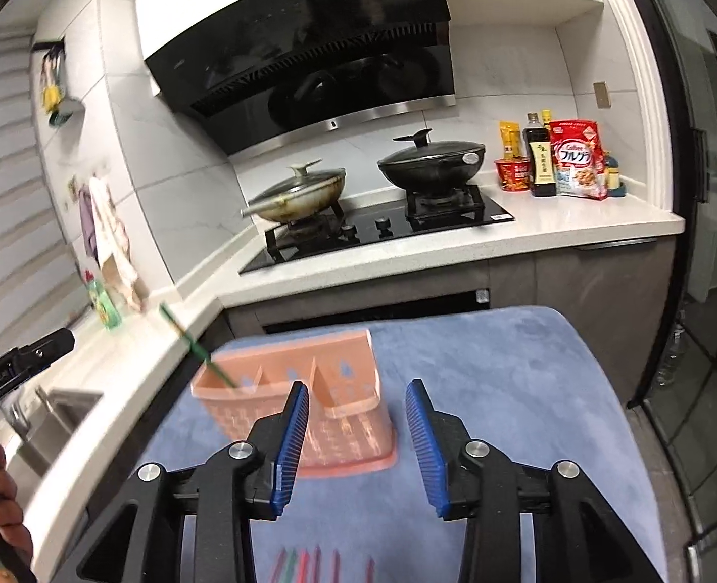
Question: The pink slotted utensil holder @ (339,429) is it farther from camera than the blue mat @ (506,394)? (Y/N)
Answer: N

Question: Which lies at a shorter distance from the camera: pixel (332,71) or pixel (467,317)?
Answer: Between pixel (332,71) and pixel (467,317), the one closer to the camera is pixel (467,317).

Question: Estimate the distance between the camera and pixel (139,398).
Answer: The picture puts pixel (139,398) at a depth of 46.2 cm.

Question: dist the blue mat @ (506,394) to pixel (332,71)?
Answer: The distance from the blue mat @ (506,394) to pixel (332,71) is 101.4 cm.

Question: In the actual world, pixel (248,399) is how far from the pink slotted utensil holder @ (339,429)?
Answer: Pixel (248,399) and the pink slotted utensil holder @ (339,429) are 9.1 cm apart.

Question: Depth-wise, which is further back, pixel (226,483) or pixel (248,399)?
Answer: Between pixel (226,483) and pixel (248,399), the greater distance from the camera belongs to pixel (248,399).

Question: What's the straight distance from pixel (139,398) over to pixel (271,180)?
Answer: Pixel (139,398) and pixel (271,180) sit about 99.0 cm from each other.

